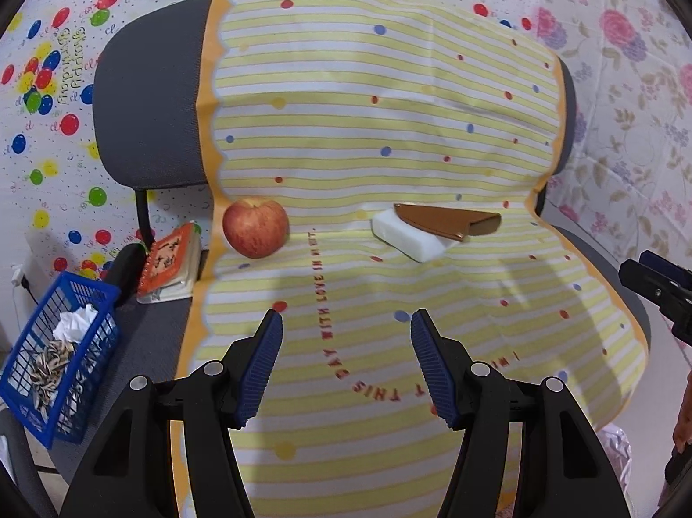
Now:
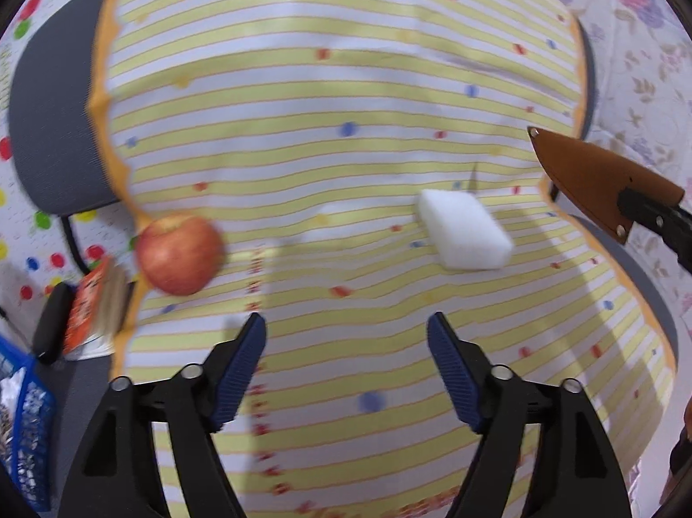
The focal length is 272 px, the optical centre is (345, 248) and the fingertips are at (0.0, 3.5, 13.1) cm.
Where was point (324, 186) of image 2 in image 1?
[365, 190]
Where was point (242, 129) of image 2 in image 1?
[316, 143]
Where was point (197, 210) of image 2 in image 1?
[271, 197]
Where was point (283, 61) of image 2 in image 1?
[349, 102]
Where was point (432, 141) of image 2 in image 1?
[441, 163]
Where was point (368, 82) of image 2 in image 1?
[401, 121]
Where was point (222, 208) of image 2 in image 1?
[291, 198]
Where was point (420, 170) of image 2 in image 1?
[431, 184]
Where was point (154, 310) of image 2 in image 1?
[230, 267]
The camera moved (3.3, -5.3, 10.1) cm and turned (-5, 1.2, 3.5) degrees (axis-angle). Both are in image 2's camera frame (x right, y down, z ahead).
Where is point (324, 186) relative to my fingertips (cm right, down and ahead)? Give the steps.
Match in image 1: (365, 190)
Lens distortion: small
Corrected for the turn = (365, 190) rotated by (5, -1.2, -3.5) degrees = (355, 164)
Shift in x = 355 - 324 = 31 px
Pixels from centre = 355 - 345 = 10 px
Depth = (focal length * move right - pixels from centre * move ahead) / shift = (272 * 3.3 - 10 * 10.1) / 31 = (897.6 - 101) / 31 = 796.6 / 31 = 25.7 cm
Right of the camera ~ -1.9 cm
Down from the camera ~ -6.0 cm
Offset = (right, down, depth) - fingertips = (-1.9, -6.0, 25.7) - (0.0, 3.5, 13.1) = (-1.9, -9.5, 12.6) cm
Between the fingers? no
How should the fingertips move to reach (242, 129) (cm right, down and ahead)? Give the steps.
Match in image 1: (316, 143)
Lens distortion: too large to triangulate
Estimated depth ~ 18.8 cm
Right of the camera ~ -8.0 cm
Down from the camera ~ -9.3 cm
Offset = (right, down, depth) - fingertips = (-8.0, -9.3, 18.8) - (0.0, 3.5, 13.1) = (-8.0, -12.8, 5.7) cm
Between the fingers? no
